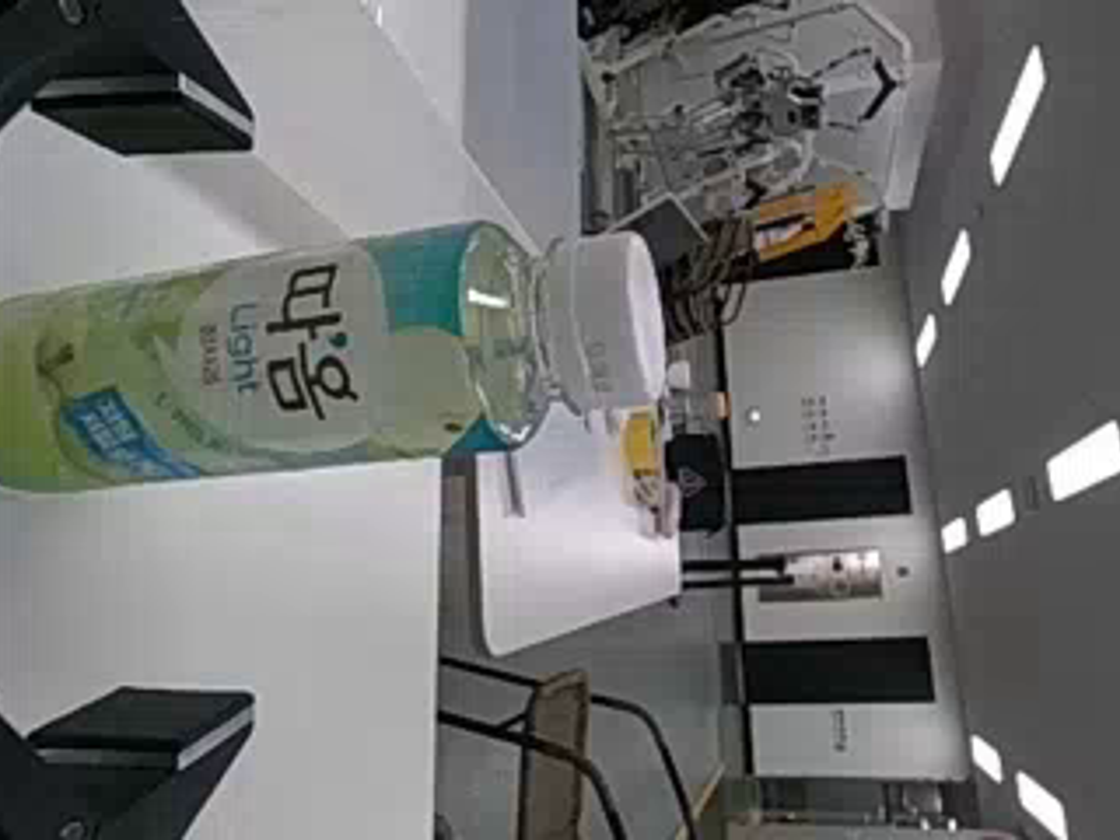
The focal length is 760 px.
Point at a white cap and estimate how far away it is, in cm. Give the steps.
Pixel: (607, 337)
Opposite edges: (596, 240), (613, 407)
Apparent size = √((613 - 596)² + (407 - 240)²) = 168 px
Physical size ≈ 3.7 cm
Distance = focal length · physical size / apparent size = 760 · 3.7 / 168 = 16.7 cm
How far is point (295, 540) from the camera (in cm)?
32.3
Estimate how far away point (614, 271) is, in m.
0.16
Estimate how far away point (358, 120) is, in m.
0.30
